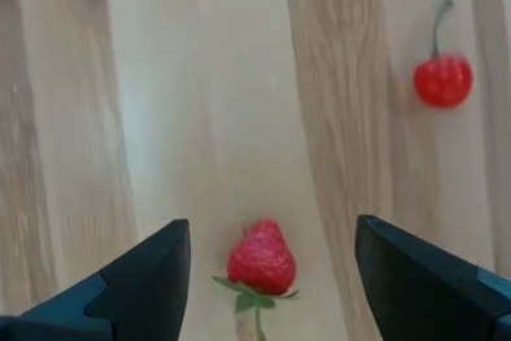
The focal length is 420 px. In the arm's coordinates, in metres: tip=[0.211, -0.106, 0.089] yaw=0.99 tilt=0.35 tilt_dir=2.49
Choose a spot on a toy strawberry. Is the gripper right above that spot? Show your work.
Toy strawberry: pixel (261, 258)
Going straight down, the gripper lands at: (248, 202)
Offset right in the picture ~ 0.004 m
Offset up in the picture ~ -0.025 m
Picture right, in the arm's axes = (cos(yaw), sin(yaw)) = (cos(0.99), sin(0.99)) = (0.549, 0.836)
Picture up, in the arm's axes = (-sin(yaw), cos(yaw)) = (-0.836, 0.549)
Move = offset right * picture right + offset up * picture up = 0.004 * (0.549, 0.836) + (-0.025) * (-0.836, 0.549) = (0.023, -0.010) m
New position = tip + move = (0.211, -0.106) + (0.023, -0.010) = (0.234, -0.116) m
Length of the move = sqrt(0.023**2 + (-0.010)**2) = 0.025 m
Lined up (within 0.02 m)? 0.025 >= 0.02, so no
